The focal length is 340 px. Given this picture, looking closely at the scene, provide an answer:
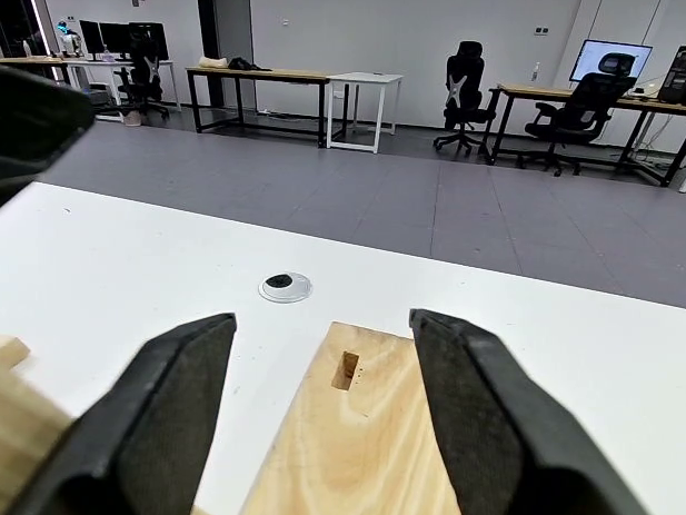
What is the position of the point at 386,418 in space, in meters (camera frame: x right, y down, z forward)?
(0.023, 0.086, 0.175)

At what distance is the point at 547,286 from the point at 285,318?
0.907 ft

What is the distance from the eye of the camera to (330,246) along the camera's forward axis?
40.8 centimetres

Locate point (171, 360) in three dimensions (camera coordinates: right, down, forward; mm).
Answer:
(-34, 20, 64)

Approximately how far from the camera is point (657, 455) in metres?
0.21

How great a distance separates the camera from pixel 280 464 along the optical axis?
15.3cm

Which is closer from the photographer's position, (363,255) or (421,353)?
(421,353)

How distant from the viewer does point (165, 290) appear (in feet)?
1.08

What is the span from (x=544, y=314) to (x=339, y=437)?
0.838ft

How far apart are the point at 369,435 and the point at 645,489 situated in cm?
17.7

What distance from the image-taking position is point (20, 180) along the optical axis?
10.1 cm

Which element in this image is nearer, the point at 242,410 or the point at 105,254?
the point at 242,410

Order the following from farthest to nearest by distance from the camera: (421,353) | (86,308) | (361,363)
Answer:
1. (86,308)
2. (361,363)
3. (421,353)

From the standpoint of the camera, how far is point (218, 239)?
41.2 cm

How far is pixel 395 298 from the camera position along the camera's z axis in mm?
333

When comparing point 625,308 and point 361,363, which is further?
point 625,308

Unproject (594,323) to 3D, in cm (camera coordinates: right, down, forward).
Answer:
(23.4, 6.2, 31.8)

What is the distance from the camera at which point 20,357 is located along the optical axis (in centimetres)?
24.4

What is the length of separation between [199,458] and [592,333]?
348 mm

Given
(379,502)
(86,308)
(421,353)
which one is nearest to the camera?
(421,353)

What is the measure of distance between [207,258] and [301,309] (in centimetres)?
14.1

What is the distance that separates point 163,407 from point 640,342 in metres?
0.38

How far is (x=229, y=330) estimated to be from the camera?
94mm
